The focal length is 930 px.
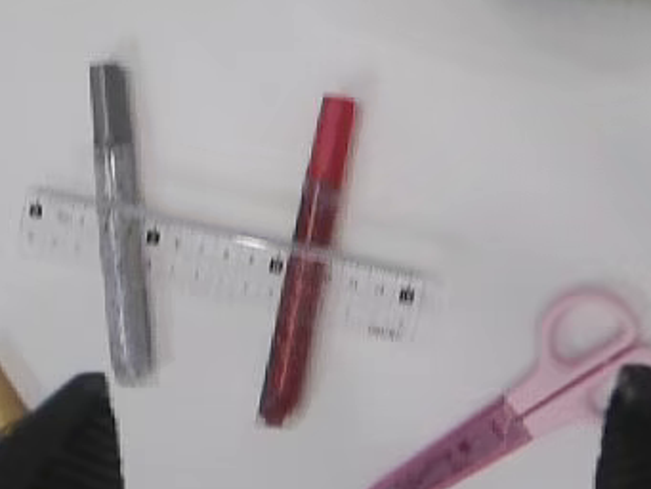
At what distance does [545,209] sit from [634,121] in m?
0.044

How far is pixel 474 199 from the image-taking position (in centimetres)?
34.0

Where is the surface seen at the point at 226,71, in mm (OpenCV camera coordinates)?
(-39, -68, 365)

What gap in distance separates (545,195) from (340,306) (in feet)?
0.275

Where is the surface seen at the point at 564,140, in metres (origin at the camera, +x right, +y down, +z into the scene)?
(0.085, -0.037, 0.331)

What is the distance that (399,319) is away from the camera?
336 mm

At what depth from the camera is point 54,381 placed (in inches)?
15.35

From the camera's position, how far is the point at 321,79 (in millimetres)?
355

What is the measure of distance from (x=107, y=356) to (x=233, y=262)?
72mm

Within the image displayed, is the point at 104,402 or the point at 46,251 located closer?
the point at 104,402

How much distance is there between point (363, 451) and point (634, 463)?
257mm

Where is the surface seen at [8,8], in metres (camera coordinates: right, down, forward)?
(-0.130, -0.097, 0.389)

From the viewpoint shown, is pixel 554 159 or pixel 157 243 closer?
pixel 554 159

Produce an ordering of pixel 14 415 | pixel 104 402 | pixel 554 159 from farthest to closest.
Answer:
pixel 14 415 → pixel 554 159 → pixel 104 402

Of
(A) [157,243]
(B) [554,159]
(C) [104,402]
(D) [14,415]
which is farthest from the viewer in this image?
(D) [14,415]

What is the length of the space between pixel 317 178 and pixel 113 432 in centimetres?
23.2

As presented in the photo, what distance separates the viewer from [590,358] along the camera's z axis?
0.329 meters

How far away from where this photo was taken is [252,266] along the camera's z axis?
349mm

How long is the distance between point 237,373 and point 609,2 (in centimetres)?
19.5

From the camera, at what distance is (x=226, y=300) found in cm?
36.6

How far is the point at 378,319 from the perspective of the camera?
13.31 inches

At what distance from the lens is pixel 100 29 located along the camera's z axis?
37.9 centimetres
